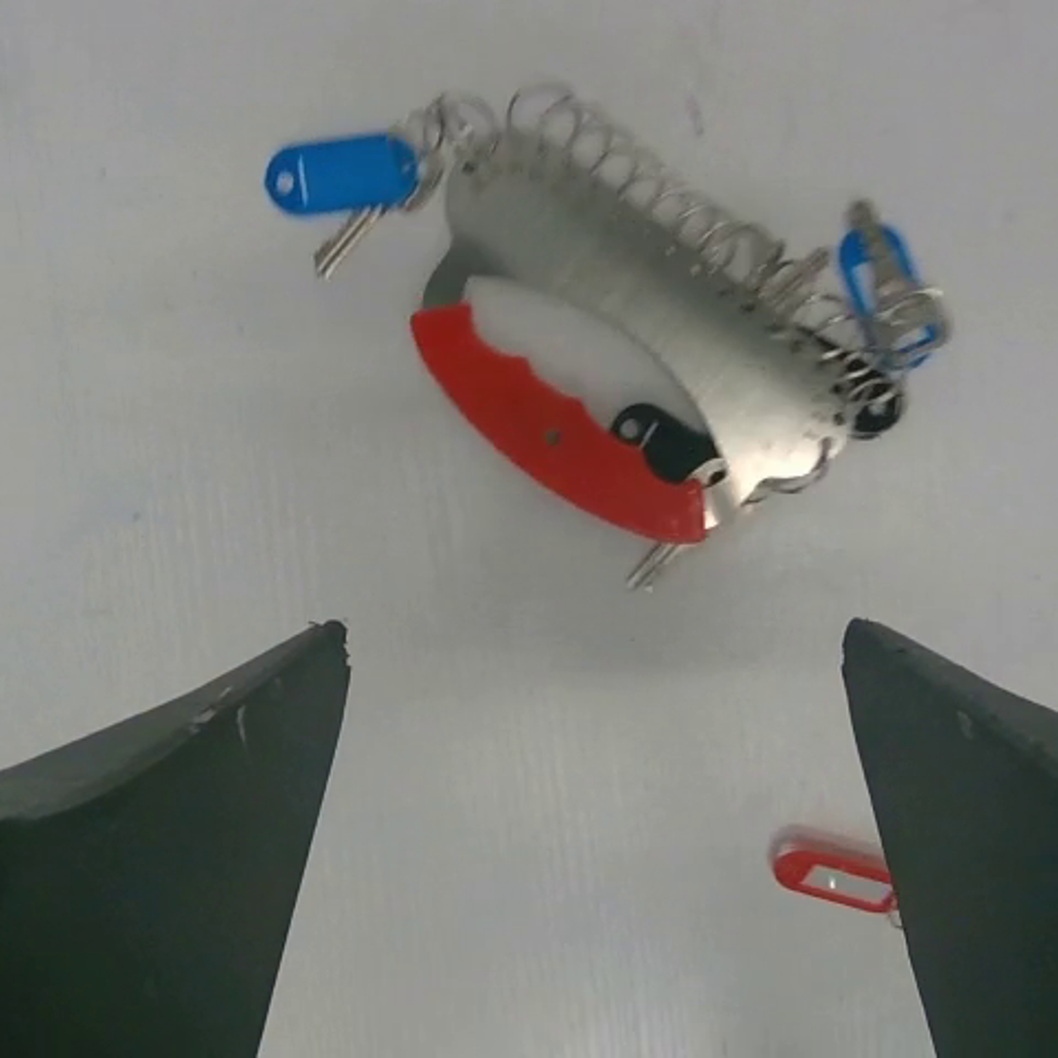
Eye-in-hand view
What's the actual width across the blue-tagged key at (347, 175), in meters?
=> 0.022 meters
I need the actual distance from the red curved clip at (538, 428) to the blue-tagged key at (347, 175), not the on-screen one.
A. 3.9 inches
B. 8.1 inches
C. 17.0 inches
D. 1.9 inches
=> A
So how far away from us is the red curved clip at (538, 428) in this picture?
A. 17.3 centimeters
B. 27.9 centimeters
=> B
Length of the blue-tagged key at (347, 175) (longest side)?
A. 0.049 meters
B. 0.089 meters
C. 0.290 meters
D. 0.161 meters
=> A
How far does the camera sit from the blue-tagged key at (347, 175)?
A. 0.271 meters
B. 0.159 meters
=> A
